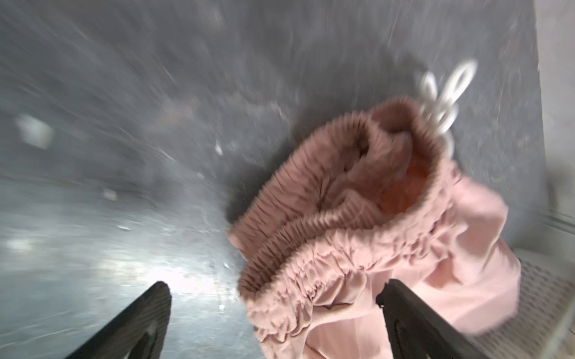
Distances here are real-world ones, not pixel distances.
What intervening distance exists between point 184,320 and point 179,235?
57 millimetres

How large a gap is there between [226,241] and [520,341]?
61.5 centimetres

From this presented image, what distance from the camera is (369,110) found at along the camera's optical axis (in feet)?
0.556

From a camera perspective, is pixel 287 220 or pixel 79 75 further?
pixel 287 220

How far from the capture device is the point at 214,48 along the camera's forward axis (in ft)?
0.341

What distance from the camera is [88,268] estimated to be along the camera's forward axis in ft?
0.348

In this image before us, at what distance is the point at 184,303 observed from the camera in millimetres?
139

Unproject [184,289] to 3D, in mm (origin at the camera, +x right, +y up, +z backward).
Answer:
(-62, -61, -136)

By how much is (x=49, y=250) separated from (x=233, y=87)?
0.107m

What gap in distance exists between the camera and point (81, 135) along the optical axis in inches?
3.50

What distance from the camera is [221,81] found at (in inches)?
4.33

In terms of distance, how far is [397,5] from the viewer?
0.152m

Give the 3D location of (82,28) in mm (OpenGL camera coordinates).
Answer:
(-77, 53, -79)

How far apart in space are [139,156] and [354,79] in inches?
5.33

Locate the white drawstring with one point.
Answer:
[446,94]

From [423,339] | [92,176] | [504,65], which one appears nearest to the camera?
[423,339]

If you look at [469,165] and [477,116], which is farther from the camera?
[469,165]

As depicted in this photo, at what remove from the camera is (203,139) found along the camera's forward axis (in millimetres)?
114
